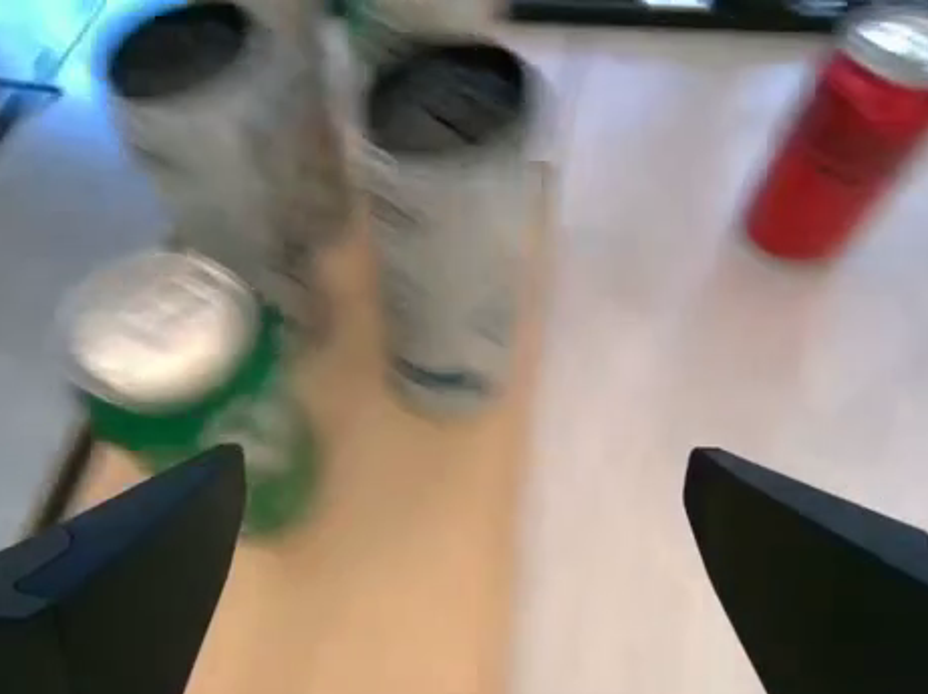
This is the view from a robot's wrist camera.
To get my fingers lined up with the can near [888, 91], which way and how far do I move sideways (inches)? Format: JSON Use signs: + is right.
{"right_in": 8.5}

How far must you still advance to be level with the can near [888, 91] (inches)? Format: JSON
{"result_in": 8.7}

